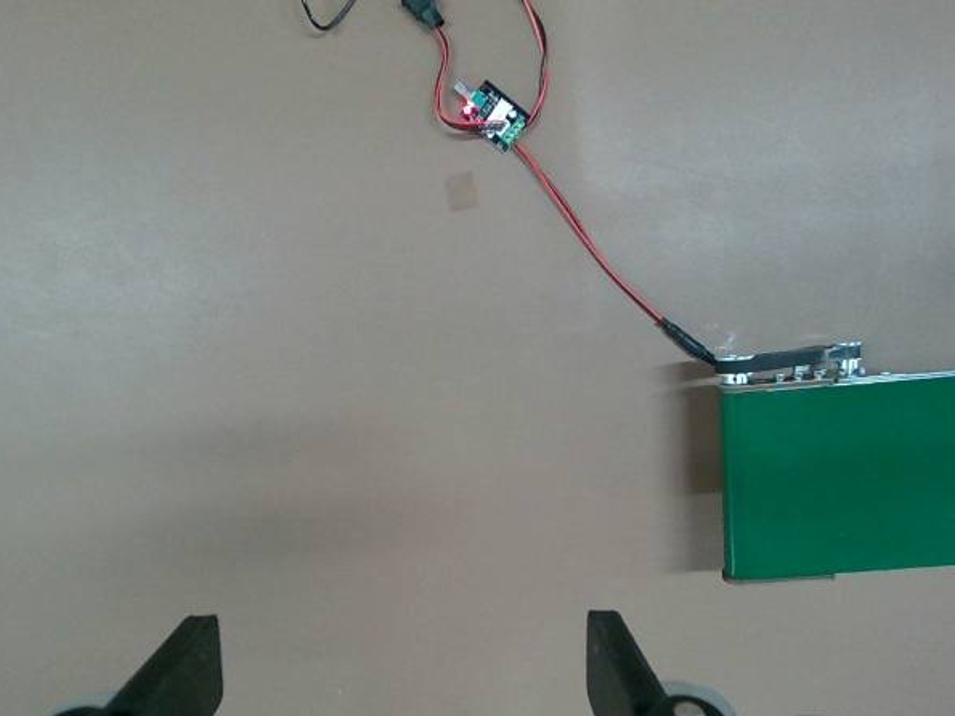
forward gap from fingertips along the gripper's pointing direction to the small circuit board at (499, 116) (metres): 0.362
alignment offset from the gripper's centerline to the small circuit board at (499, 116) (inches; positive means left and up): (-2.1, 10.0)
